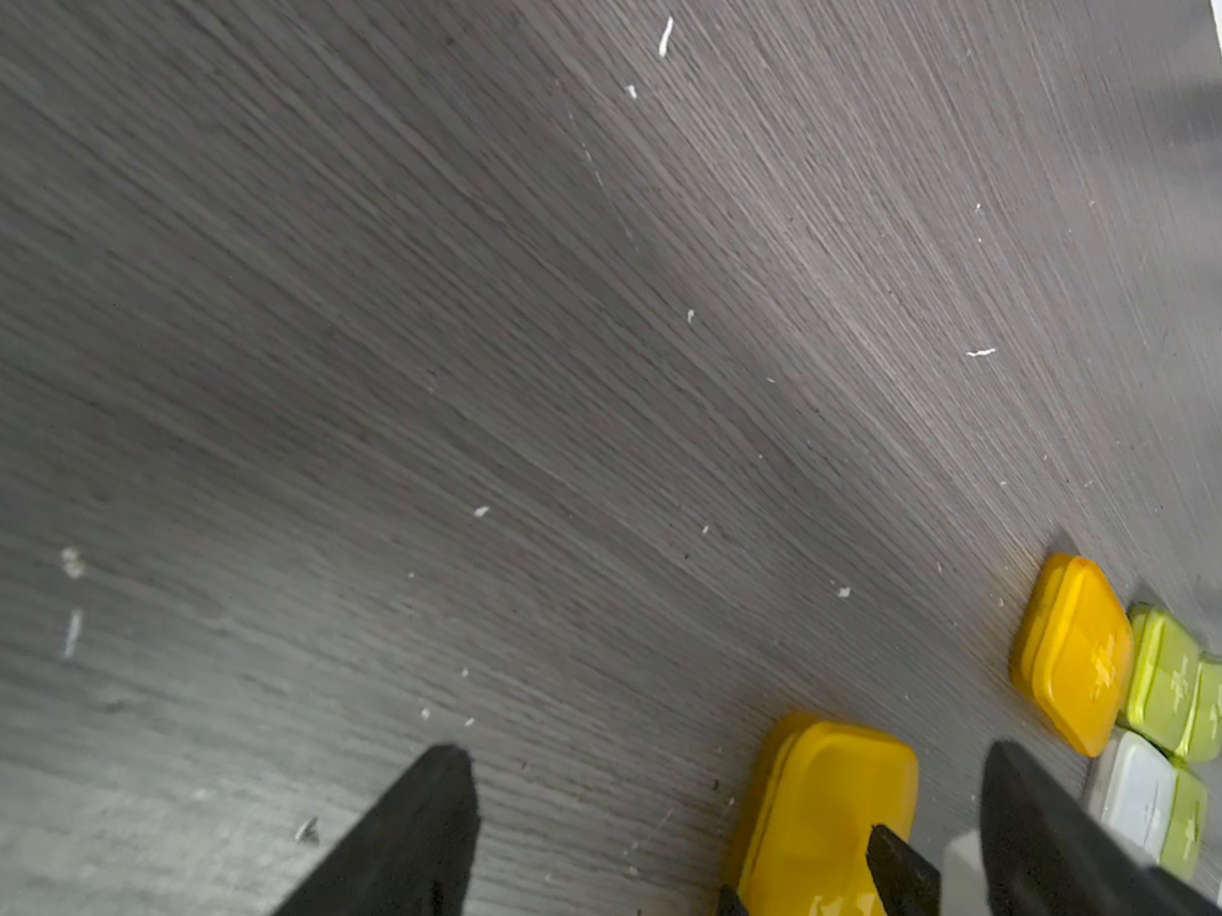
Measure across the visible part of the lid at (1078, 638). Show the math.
Real size: about 7.3 cm
Opposite edges: (1052, 723), (1100, 570)
Size in the image = sqrt((1100 - 1052)^2 + (723 - 570)^2) = 160 px
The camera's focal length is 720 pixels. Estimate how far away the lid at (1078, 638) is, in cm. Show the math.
Distance = focal length * real size / size in the image = 720 * 7.3 / 160 = 32.9 cm
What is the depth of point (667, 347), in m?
0.191
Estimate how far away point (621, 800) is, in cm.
18.9
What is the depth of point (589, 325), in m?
0.175
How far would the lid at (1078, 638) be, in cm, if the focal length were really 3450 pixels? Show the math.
Distance = focal length * real size / size in the image = 3450 * 7.3 / 160 = 157.4 cm
